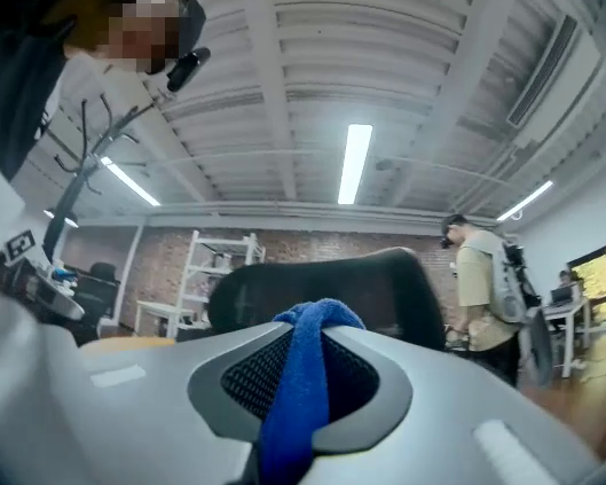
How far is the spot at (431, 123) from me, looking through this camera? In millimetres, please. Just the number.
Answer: 1379
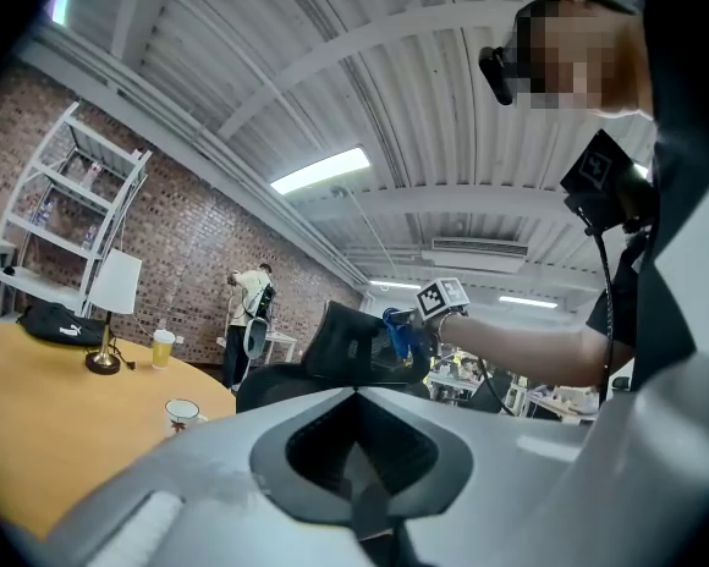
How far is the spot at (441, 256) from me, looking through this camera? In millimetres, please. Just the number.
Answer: 2779
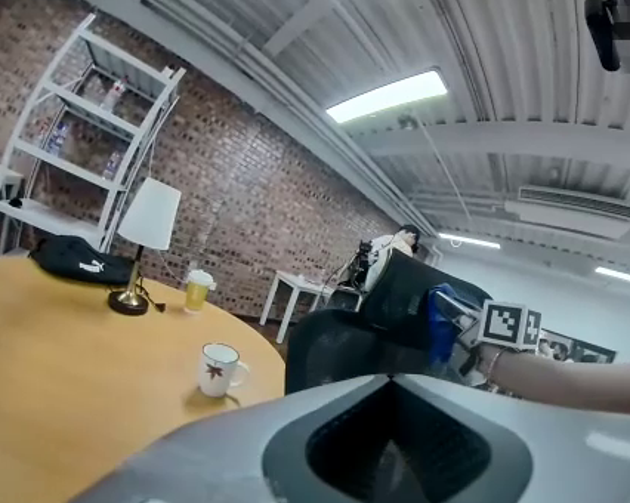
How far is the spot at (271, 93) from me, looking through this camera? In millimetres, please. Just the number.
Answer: 2410
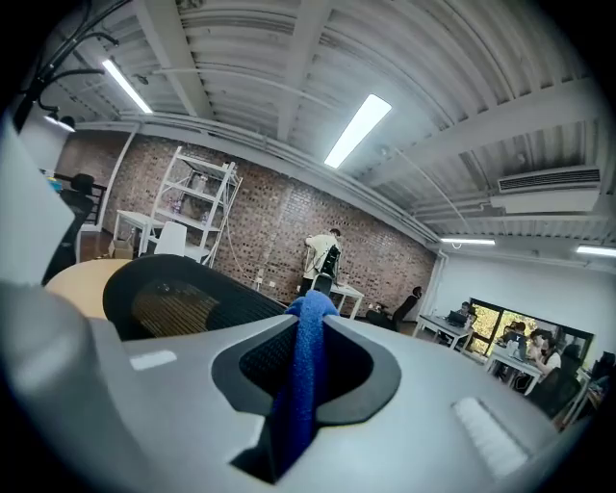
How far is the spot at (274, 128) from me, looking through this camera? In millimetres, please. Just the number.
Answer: 2067
